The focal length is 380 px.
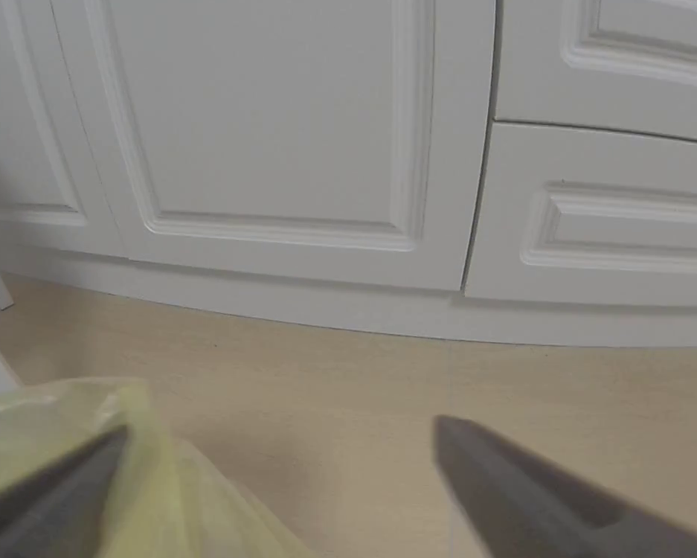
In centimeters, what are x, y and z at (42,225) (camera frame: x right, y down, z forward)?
(-42.3, -6.6, 42.7)

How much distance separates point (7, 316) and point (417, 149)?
63.5 centimetres

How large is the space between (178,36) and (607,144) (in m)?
0.373

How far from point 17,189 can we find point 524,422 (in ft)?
2.233

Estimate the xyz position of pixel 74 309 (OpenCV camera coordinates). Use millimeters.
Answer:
(-406, 55, 489)

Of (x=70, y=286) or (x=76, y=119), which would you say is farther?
(x=70, y=286)

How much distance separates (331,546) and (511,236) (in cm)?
30.9

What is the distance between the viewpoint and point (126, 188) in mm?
372

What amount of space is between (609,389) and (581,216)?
0.688 ft

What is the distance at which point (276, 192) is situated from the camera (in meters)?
0.358

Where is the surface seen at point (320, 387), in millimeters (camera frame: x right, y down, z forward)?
(-28, 118, 414)

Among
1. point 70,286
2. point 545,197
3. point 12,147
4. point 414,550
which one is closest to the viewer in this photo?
point 414,550

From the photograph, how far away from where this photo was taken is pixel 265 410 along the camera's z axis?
15.30 inches

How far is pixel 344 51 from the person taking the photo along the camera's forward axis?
26.7cm

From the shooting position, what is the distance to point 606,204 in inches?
12.52

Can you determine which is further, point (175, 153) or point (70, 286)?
point (70, 286)

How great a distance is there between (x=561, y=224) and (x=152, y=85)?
40.1 centimetres

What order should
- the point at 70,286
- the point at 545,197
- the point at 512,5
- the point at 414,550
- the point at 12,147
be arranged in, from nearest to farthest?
the point at 512,5, the point at 414,550, the point at 545,197, the point at 12,147, the point at 70,286

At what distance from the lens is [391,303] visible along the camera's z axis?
43.7cm

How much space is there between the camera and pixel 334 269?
407mm

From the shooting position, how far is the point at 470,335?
453 millimetres

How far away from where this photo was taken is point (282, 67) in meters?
0.279

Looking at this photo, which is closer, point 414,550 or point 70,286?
point 414,550
